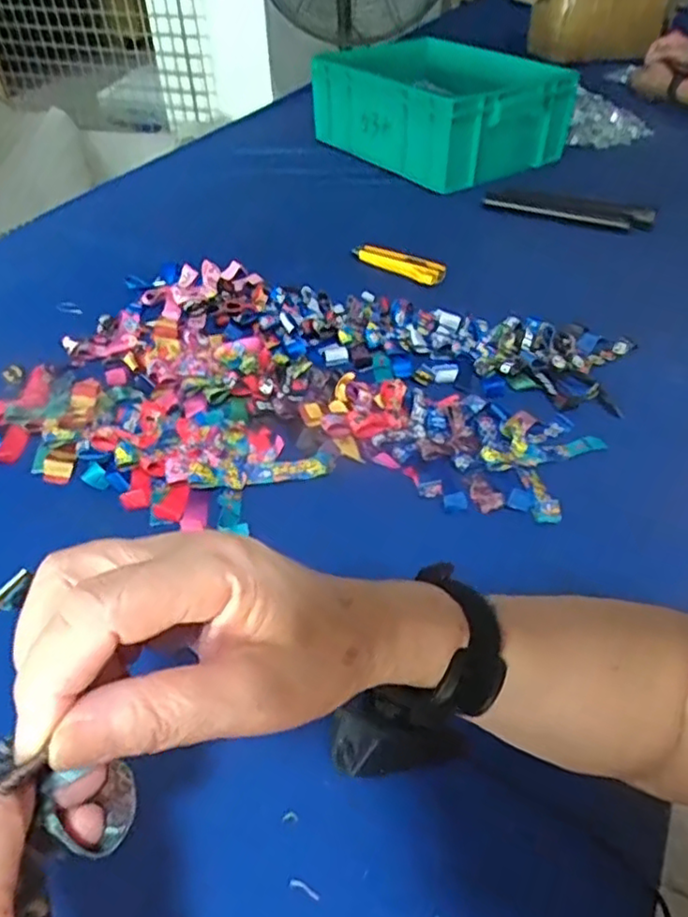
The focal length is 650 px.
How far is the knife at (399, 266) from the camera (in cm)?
87.0
